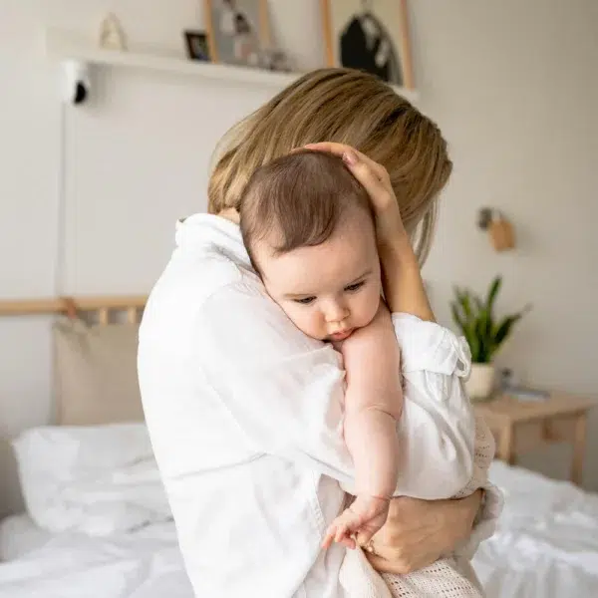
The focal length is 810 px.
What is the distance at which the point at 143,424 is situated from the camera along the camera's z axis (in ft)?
7.48

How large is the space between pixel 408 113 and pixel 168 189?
1638 mm

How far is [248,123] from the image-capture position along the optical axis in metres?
1.02

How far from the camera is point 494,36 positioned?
3336mm

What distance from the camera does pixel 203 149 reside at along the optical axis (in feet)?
8.76

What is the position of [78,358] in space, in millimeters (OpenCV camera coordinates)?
(-646, 174, 2371)

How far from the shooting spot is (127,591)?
5.29 feet

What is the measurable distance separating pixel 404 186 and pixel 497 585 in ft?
3.28

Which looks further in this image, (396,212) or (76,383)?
(76,383)

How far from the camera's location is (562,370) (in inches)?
142

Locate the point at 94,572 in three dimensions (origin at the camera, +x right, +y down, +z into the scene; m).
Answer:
(-0.42, 0.57, 1.68)

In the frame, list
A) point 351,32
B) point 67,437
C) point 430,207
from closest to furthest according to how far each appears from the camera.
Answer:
point 430,207 < point 67,437 < point 351,32

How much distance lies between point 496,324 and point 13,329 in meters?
1.93

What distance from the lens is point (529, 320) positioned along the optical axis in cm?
350

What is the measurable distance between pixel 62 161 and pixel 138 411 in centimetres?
77

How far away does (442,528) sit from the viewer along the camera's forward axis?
0.99 metres

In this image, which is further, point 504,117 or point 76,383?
point 504,117

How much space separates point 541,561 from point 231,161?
1284mm

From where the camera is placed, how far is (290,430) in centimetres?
85

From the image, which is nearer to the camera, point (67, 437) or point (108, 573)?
point (108, 573)

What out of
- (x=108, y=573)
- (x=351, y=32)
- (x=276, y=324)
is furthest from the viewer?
(x=351, y=32)

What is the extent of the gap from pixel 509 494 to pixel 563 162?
1856 mm

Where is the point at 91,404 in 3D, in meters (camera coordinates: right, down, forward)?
(-0.60, 0.31, 2.35)
